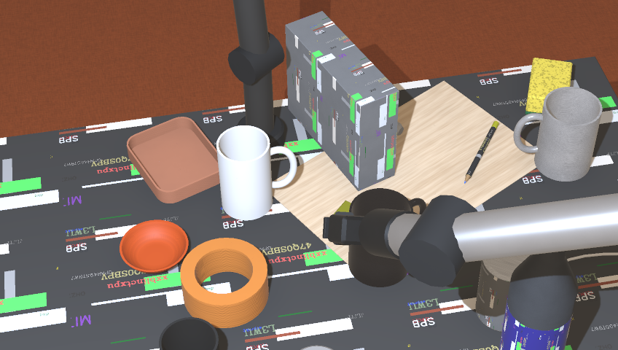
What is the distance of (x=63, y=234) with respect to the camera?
1.679 meters

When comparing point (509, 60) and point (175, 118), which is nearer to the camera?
point (175, 118)

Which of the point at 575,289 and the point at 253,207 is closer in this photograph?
the point at 575,289

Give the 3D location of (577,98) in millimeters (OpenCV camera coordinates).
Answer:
(383, -108, 1721)

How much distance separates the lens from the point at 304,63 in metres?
1.721

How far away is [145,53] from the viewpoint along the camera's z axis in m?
2.875

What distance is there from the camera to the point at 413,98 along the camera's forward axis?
186.3 cm

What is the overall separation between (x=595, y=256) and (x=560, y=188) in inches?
5.16

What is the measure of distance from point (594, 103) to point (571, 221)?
2.225ft

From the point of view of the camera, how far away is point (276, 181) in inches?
66.91

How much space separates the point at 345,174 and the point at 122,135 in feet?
1.138

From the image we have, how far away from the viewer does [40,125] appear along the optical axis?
106.61 inches

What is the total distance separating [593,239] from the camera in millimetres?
1059

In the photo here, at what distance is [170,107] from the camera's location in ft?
8.997

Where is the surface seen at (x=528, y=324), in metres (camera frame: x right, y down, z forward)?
(0.249, 0.170, 1.368)

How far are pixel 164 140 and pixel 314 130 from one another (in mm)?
225

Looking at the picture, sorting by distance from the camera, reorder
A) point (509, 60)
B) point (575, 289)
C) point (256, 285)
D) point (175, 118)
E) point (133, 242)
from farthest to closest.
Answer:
point (509, 60) → point (175, 118) → point (133, 242) → point (256, 285) → point (575, 289)
